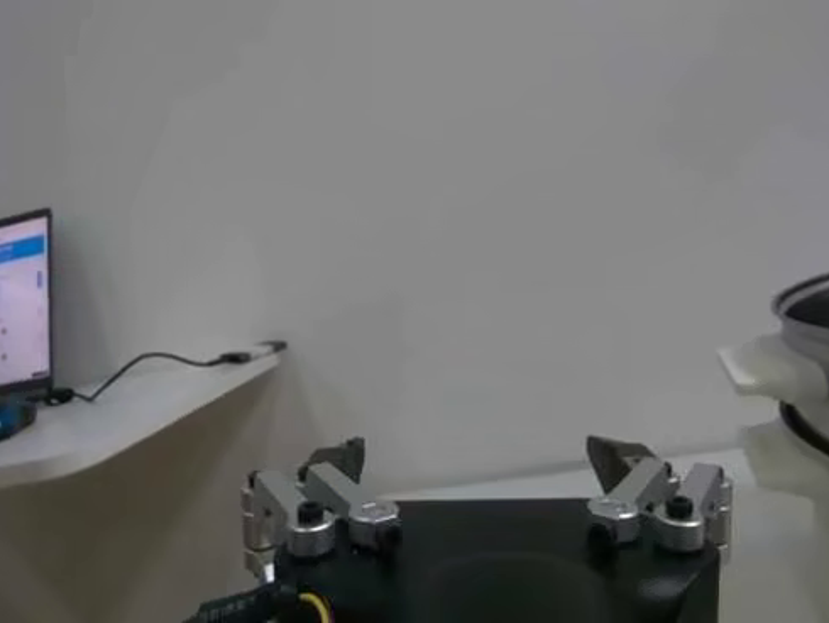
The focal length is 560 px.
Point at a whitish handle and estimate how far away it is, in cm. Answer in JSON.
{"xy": [768, 371], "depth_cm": 32.2}
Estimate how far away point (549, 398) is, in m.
0.701
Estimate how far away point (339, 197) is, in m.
0.704
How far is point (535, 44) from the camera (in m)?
0.635
